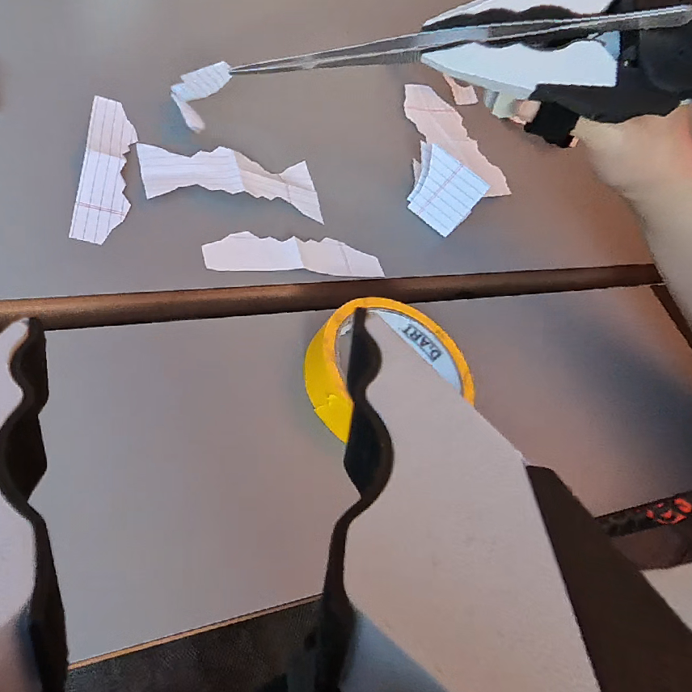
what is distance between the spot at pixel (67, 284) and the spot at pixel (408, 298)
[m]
That's roughly 0.232 m.
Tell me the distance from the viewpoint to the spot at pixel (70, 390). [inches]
Its depth is about 11.8 in.
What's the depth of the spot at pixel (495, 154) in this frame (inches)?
23.6 in or so.
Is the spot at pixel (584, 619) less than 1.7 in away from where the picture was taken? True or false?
False.
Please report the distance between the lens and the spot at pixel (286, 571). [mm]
It's roughly 308 mm from the lens.
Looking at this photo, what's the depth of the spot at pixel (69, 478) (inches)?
10.9 in, roughly.
